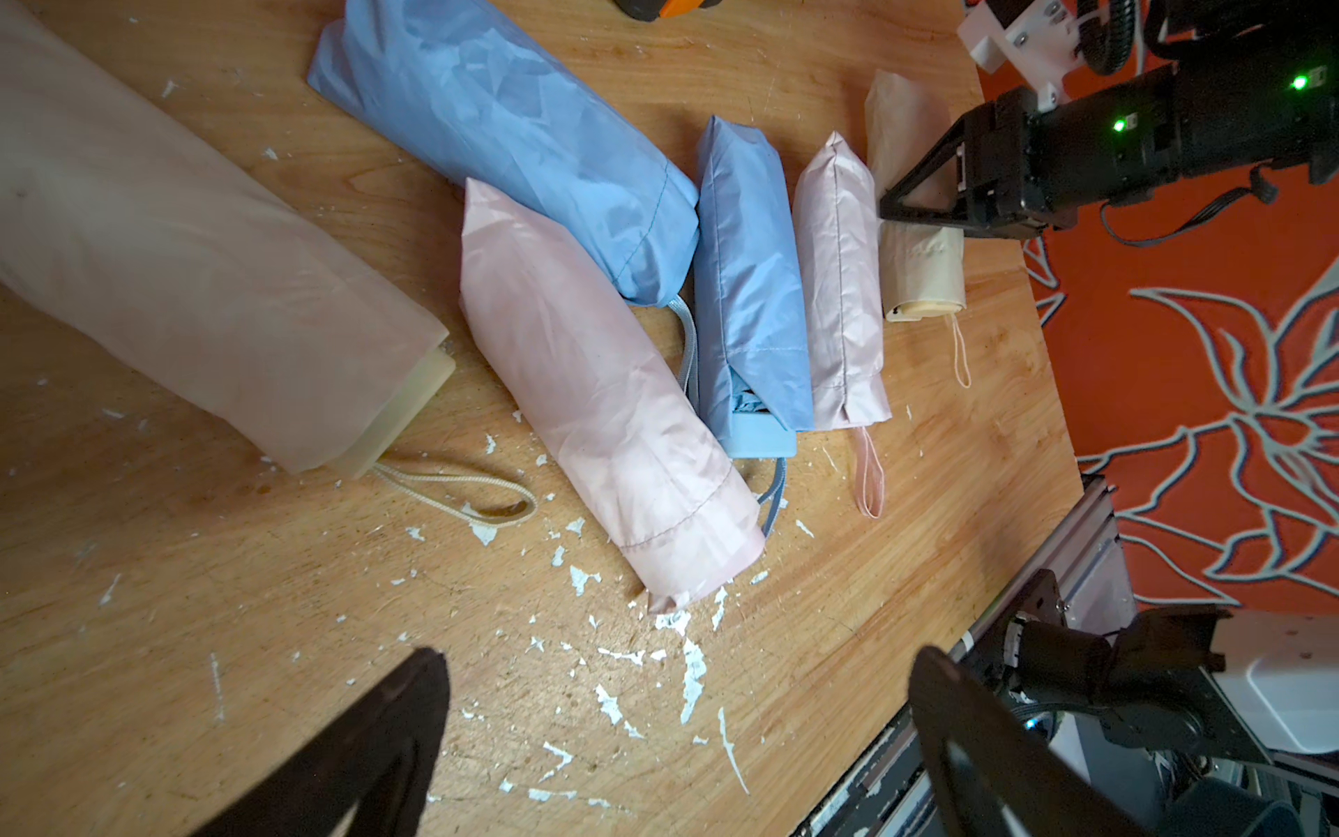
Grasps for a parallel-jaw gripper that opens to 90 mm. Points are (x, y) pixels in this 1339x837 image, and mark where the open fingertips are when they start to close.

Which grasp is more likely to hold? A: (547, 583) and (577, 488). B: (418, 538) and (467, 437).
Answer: B

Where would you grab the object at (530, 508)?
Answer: [[447, 550], [470, 446]]

